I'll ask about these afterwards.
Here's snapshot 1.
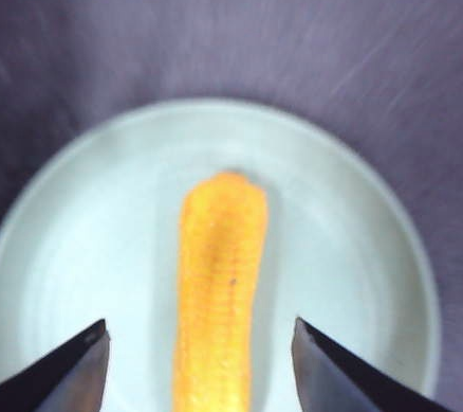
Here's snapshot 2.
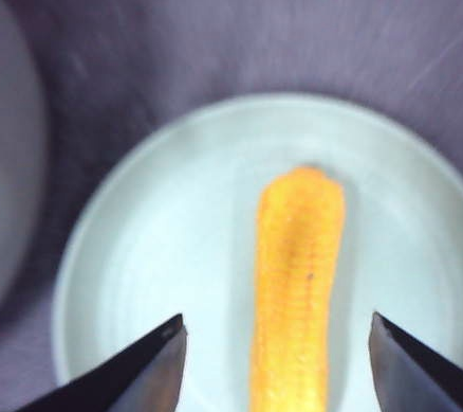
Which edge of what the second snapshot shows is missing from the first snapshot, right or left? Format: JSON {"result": "left"}
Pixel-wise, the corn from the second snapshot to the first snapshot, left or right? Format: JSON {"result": "left"}
